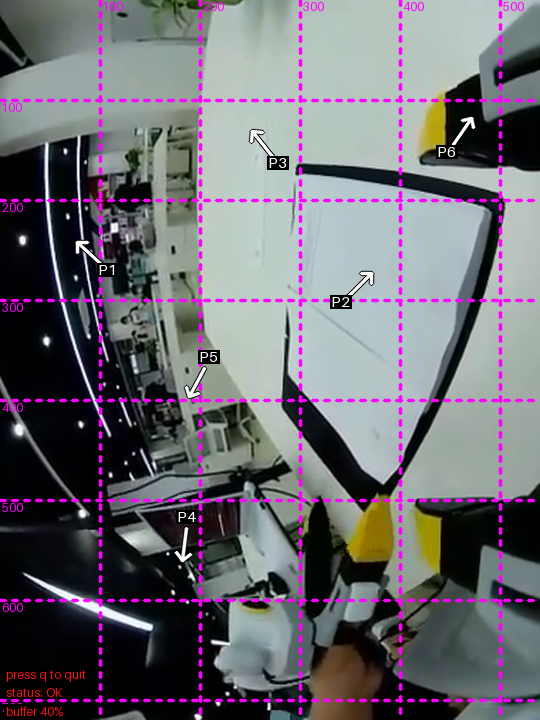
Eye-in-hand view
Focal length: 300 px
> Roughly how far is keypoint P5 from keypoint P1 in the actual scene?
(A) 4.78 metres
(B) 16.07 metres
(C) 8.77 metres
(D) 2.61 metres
A
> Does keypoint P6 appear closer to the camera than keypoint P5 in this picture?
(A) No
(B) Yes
B
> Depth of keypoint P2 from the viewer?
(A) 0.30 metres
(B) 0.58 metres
A
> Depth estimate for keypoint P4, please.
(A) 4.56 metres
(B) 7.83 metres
A
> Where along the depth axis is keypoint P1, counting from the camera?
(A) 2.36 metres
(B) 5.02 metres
B
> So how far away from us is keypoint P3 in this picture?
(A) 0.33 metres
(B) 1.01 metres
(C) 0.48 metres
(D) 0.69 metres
C
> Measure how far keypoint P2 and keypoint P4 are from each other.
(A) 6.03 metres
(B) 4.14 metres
A
